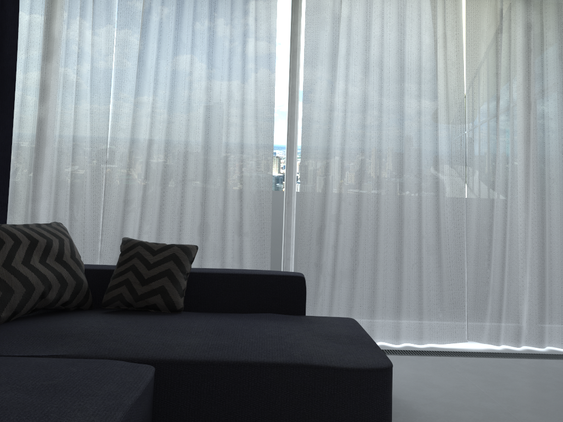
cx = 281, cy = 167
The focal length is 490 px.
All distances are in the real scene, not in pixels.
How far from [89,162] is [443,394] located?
2504 millimetres

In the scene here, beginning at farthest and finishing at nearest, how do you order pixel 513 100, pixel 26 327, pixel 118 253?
pixel 513 100, pixel 118 253, pixel 26 327

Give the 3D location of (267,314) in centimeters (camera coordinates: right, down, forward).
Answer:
(-7, 72, 238)

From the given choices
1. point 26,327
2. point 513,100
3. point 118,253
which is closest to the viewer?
point 26,327

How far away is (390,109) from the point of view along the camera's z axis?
3320 millimetres

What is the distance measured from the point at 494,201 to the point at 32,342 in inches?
108

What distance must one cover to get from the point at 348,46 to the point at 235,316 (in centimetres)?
194

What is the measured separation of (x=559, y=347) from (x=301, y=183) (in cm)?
200

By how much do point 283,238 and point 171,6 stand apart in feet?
5.87

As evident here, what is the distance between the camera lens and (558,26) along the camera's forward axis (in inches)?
132

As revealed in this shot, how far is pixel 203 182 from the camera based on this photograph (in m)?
3.21

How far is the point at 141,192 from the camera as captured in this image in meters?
3.23

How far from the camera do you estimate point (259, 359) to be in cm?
173

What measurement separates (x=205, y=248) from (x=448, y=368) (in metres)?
1.61

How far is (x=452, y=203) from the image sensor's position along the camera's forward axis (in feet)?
10.6

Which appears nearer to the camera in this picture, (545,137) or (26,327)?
(26,327)

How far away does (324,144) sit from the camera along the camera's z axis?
321 cm

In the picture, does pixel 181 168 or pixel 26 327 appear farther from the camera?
pixel 181 168

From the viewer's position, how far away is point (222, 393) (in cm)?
169

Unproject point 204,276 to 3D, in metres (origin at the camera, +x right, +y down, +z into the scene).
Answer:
(-0.40, 0.57, 2.55)

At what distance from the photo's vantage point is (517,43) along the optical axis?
3.39 m

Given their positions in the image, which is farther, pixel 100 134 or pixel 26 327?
pixel 100 134

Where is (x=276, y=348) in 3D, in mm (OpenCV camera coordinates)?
(-20, 683, 1832)
